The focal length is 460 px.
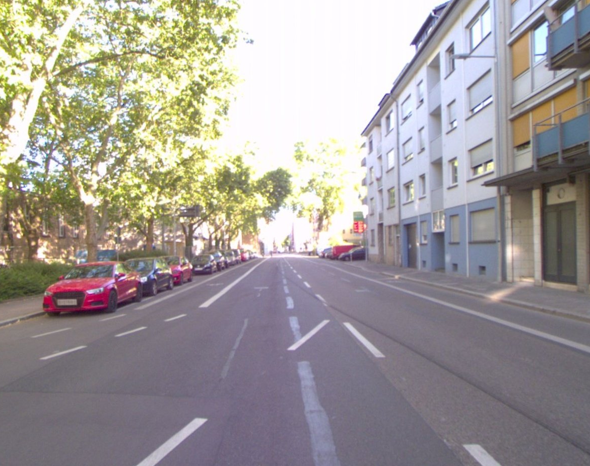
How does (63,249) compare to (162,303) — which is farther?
(63,249)

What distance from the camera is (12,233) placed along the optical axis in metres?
40.3

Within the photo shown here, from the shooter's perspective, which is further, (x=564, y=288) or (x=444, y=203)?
(x=444, y=203)

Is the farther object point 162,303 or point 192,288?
point 192,288

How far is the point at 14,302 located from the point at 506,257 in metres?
17.6

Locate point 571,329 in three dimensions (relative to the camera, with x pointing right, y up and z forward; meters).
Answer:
(5.56, -1.98, 9.52)

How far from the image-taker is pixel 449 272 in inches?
939

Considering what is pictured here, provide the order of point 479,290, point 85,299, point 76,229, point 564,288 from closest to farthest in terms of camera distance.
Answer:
point 85,299 < point 564,288 < point 479,290 < point 76,229

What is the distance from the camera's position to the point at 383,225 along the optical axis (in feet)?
133

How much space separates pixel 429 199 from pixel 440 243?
2.62 m

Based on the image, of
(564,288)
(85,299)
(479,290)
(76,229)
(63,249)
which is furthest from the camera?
(76,229)

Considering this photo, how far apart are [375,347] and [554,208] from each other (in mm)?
10359

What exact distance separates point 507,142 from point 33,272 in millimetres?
18918

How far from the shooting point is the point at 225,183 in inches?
1323

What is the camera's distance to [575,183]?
46.2ft

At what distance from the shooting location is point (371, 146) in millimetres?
43759

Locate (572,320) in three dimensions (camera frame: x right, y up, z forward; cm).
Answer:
(600, -193, 1024)

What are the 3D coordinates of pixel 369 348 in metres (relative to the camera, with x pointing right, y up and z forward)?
(1.19, -1.92, 7.55)

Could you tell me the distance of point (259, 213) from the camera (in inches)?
2873

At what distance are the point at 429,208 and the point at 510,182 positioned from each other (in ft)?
36.3

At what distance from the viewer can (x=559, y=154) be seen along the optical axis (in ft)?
40.5

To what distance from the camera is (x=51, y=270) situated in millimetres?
18478

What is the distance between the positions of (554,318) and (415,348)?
16.9 feet
